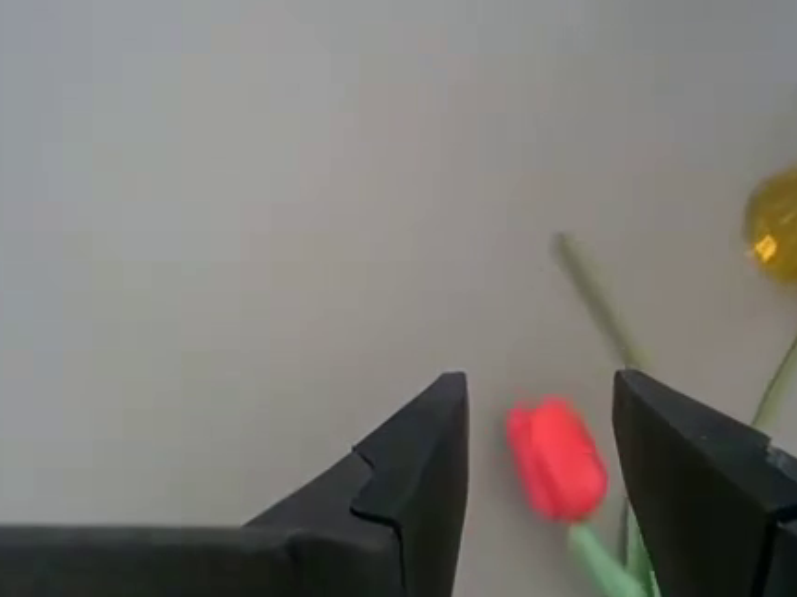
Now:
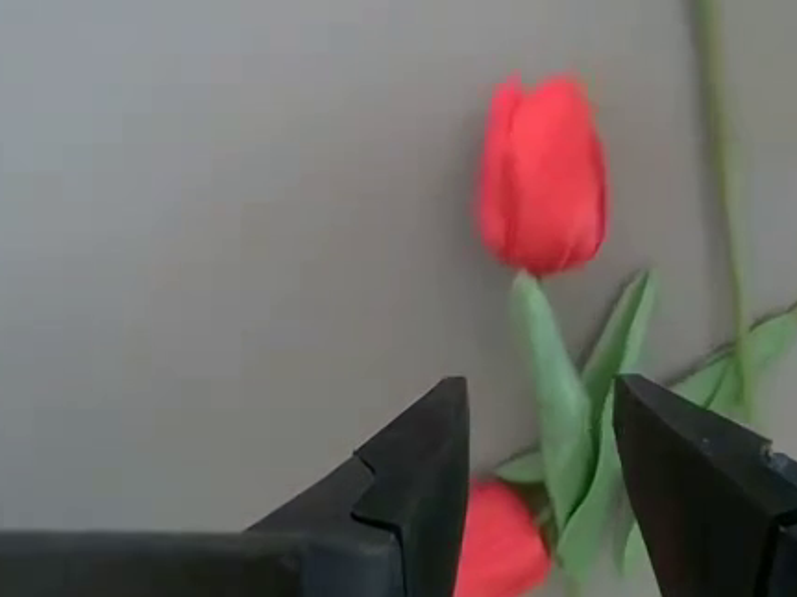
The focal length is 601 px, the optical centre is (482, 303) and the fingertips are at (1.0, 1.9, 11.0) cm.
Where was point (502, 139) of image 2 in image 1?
[527, 445]
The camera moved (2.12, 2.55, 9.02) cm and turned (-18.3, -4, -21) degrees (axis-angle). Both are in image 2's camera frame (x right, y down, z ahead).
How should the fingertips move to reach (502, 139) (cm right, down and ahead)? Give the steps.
In image 1: (527, 445)
Lens distortion: small
Without the rotation = (527, 445) rotated by (18.3, 4, 21) degrees = (549, 269)
Parallax in y = 269 - 139 = 130 px
Pixels from centre = 269 - 303 = -34 px
Depth = (focal length * move down - pixels from centre * move ahead) / parallax = (601 * 2.55 - (-34) * 9.02) / 130 = (1532.55 - (-306.68)) / 130 = 1839.23 / 130 = 14.1 cm
Right of the camera = (x - centre x) * depth / focal length = (502 - 482) * 14.1 / 601 = 0.5 cm
Down from the camera = (y - centre y) * depth / focal length = (139 - 303) * 14.1 / 601 = -3.8 cm
Offset = (right, down, depth) - fingertips = (0.5, -3.8, 14.1) - (1.0, 1.9, 11.0) = (-0.5, -5.7, 3.1) cm
Is that point where the fingertips would close? no
